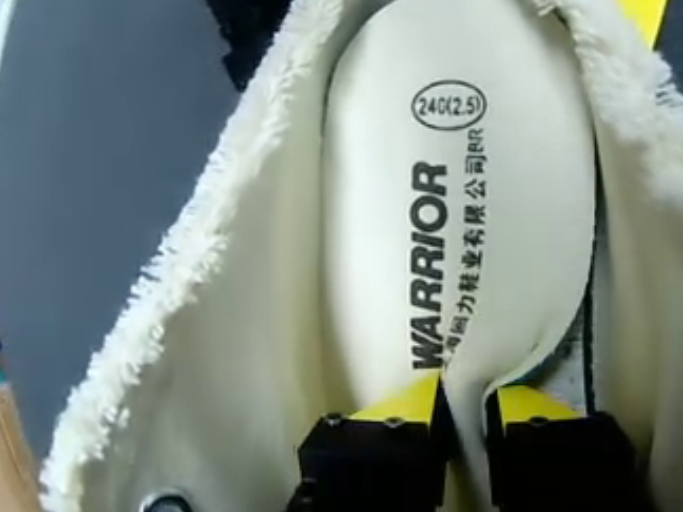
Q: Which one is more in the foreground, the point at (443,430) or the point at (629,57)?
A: The point at (629,57)
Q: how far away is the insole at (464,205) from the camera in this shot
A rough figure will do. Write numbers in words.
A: Nine centimetres
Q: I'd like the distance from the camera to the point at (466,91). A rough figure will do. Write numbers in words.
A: Nine centimetres
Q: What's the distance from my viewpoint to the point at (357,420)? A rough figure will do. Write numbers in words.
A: Eight centimetres
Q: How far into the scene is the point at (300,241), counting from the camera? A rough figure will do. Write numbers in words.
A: Ten centimetres
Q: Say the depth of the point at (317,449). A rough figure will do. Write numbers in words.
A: Seven centimetres
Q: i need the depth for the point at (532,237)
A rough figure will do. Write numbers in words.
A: Eight centimetres
